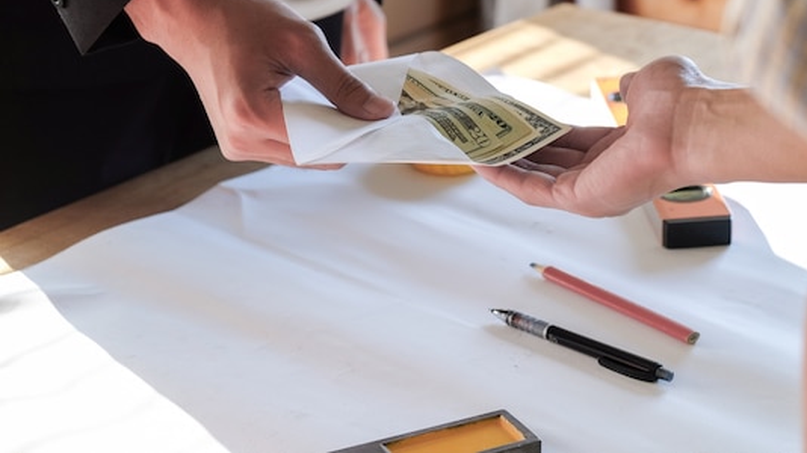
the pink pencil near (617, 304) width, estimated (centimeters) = 1.0
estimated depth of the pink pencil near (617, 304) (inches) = 51.0
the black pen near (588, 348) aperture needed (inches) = 0.4
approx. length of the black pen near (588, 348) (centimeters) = 13.2
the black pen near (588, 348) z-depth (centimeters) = 124.5
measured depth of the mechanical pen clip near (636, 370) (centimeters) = 122.0
